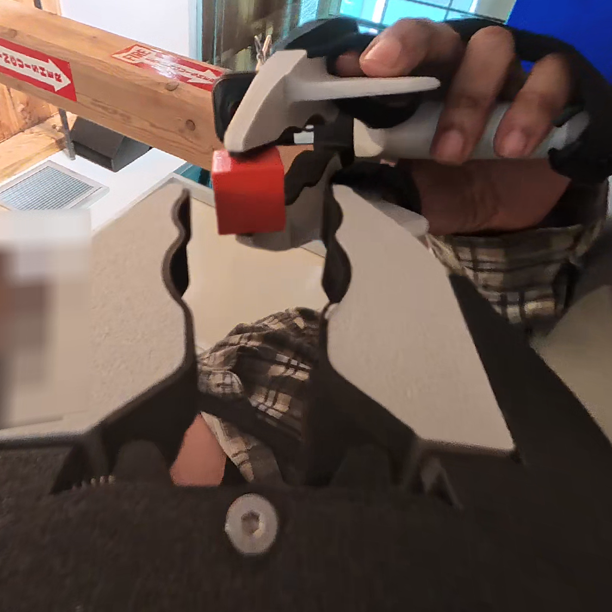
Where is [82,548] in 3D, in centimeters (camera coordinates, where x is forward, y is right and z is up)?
(5.0, -2.4, -2.5)

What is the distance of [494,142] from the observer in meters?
0.170

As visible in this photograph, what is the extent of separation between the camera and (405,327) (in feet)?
0.277

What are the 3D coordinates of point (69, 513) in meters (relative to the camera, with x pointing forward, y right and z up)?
(0.052, -0.027, -0.022)

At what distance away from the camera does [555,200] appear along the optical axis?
0.223m

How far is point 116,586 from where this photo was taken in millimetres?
49

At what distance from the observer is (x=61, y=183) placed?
96.11 inches

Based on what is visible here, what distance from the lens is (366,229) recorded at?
10.6 centimetres

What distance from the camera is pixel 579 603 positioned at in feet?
0.179

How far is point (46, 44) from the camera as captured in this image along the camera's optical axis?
88.8 centimetres

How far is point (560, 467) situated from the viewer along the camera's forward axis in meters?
0.069
